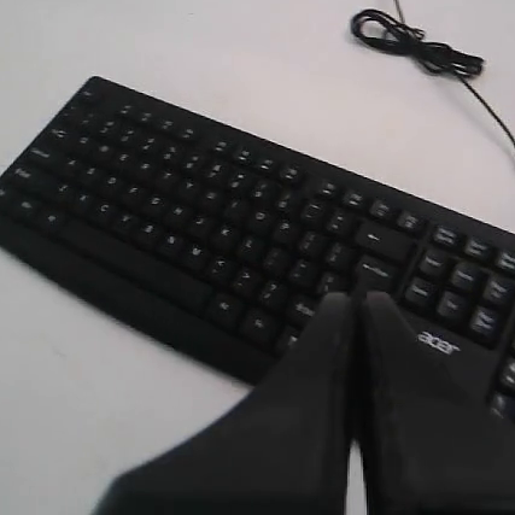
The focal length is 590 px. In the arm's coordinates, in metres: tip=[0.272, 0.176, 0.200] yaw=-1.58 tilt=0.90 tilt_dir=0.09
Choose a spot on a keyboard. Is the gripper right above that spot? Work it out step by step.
Keyboard: pixel (179, 214)
Going straight down, the gripper lands at: (393, 482)
Error right in the picture ≈ -0.131 m
Error up in the picture ≈ 0.156 m
Picture right, in the arm's axes = (cos(yaw), sin(yaw)) = (cos(-1.58), sin(-1.58)) = (-0.009, -1.000)
Picture up, in the arm's axes = (-sin(yaw), cos(yaw)) = (1.000, -0.009)
Move = error right × picture right + error up × picture up = -0.131 × (-0.009, -1.000) + 0.156 × (1.000, -0.009) = (0.157, 0.130) m
Goal = tip + move = (0.272, 0.176) + (0.157, 0.130) = (0.429, 0.306) m
Length of the move = √(0.157² + 0.130²) = 0.204 m
Lined up (within 0.02 m)? 0.204 ≥ 0.02, so no
